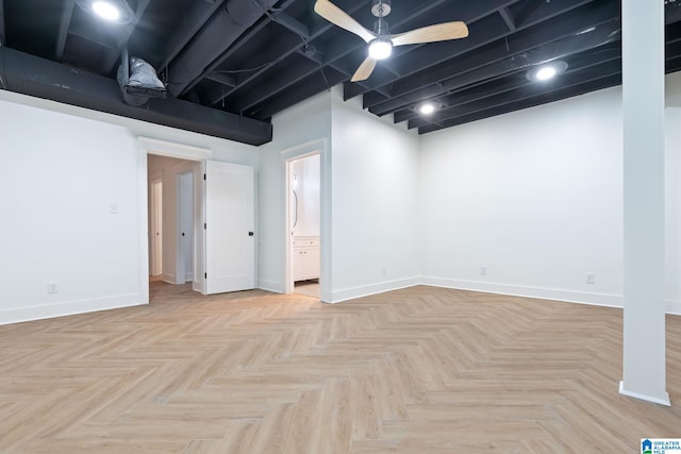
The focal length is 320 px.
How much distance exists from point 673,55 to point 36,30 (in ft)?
20.3

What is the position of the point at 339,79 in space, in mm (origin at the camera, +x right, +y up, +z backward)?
(-6, 1696, -3631)

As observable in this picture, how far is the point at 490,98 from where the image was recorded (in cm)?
436

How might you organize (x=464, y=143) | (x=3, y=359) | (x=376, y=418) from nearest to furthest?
1. (x=376, y=418)
2. (x=3, y=359)
3. (x=464, y=143)

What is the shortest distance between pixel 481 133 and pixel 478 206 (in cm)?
115

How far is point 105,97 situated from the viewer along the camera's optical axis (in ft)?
11.4

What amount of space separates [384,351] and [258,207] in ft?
11.4

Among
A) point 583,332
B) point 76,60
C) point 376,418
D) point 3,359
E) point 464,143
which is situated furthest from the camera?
point 464,143

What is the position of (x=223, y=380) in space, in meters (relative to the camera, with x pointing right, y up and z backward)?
(-0.74, -0.97, -2.00)

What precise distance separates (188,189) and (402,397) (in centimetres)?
540

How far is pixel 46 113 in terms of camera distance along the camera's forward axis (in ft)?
11.3

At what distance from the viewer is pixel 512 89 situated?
160 inches

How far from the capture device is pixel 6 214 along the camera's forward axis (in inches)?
126

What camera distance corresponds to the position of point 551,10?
8.25ft

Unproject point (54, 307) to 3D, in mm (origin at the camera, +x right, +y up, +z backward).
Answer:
(-3109, -880, -3445)

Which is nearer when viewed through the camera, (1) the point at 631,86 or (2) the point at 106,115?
(1) the point at 631,86

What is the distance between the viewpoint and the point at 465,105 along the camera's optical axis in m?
4.57

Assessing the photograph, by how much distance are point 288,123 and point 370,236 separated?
81.6 inches

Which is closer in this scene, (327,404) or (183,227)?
(327,404)

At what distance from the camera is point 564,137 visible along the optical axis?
4230mm

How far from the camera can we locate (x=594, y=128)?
13.2ft

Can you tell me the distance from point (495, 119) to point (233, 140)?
404 cm

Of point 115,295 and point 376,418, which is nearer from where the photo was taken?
point 376,418
